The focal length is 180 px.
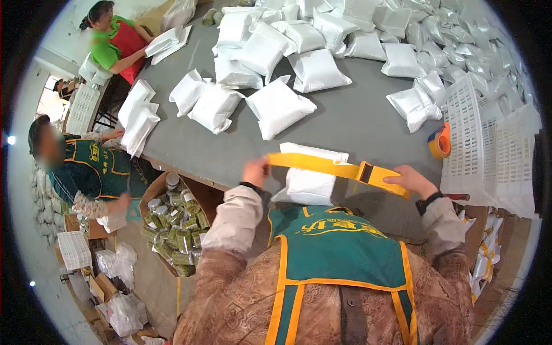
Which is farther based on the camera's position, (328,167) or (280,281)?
(328,167)

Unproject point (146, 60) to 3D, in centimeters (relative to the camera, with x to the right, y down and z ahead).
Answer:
(-91.4, -78.5, 78.5)

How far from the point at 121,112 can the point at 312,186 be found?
126.6cm

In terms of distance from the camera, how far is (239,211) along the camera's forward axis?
1.313 feet

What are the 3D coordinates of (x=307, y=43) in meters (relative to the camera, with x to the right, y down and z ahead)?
(0.110, -0.466, 0.506)

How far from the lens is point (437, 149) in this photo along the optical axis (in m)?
0.497

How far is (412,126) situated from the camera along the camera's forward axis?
51.2 centimetres

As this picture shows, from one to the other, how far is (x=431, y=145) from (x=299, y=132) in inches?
22.06

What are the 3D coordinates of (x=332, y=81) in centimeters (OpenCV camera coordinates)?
(19.7, -32.7, 54.9)

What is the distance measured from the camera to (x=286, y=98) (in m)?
0.562

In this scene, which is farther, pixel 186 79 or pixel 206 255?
pixel 186 79

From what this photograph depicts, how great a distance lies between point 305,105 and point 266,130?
158mm

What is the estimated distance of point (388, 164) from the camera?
57.4 cm

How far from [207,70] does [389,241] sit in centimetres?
95.8

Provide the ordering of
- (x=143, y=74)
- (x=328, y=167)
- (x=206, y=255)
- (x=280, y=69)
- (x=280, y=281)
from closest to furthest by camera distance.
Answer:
1. (x=280, y=281)
2. (x=206, y=255)
3. (x=328, y=167)
4. (x=280, y=69)
5. (x=143, y=74)

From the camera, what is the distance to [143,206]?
911 mm

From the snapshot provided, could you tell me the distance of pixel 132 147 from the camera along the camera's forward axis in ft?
2.240

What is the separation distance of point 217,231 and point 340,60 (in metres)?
0.772

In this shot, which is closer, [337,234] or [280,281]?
[280,281]

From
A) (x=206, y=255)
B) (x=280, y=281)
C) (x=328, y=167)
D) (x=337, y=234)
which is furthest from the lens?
(x=328, y=167)

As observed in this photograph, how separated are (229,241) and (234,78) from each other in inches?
21.57

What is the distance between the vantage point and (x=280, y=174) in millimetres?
608

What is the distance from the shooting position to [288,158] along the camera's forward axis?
21.28 inches
